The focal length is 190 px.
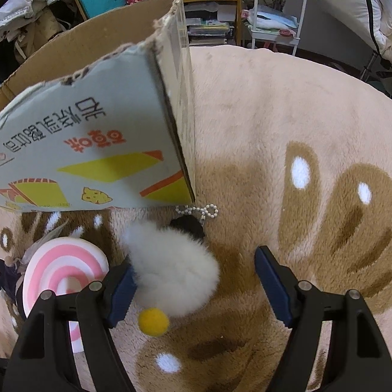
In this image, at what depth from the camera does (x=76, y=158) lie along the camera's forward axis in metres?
0.07

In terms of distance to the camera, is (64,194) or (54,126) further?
(64,194)

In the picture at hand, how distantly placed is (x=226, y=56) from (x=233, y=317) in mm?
300

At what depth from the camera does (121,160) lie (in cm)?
7.3

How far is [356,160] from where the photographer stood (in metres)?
0.13

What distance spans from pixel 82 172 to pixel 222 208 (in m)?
0.10

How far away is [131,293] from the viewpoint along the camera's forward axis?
84 mm

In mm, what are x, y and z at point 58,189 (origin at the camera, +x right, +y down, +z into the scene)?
(-85, -5, 93)

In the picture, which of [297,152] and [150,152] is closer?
[150,152]

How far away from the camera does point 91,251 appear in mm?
90

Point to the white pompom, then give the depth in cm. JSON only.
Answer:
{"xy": [174, 271], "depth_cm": 8.7}

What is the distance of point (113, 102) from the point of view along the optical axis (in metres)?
0.04

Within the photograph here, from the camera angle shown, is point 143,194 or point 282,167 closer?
point 143,194

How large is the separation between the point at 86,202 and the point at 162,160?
7.9 centimetres

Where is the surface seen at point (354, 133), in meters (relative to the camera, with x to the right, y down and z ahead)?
(0.179, -0.073, 0.145)

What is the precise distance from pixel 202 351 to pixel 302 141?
19.4 centimetres

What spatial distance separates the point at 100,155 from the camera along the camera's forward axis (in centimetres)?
6.7

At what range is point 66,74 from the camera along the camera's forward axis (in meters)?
0.13
